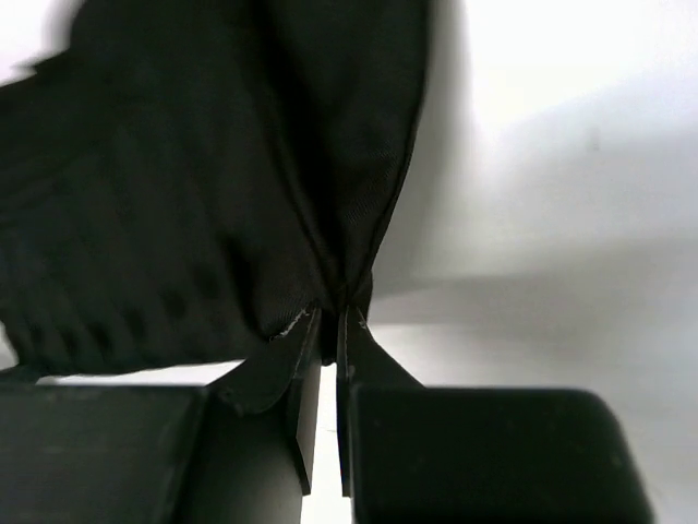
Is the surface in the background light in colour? Yes, it is.
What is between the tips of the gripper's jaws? Part of the black fabric
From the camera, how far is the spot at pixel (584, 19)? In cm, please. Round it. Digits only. 14
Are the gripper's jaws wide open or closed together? Closed together, or nearly so
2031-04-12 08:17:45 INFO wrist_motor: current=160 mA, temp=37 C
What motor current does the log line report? The log line reports a motor current of 160 mA.
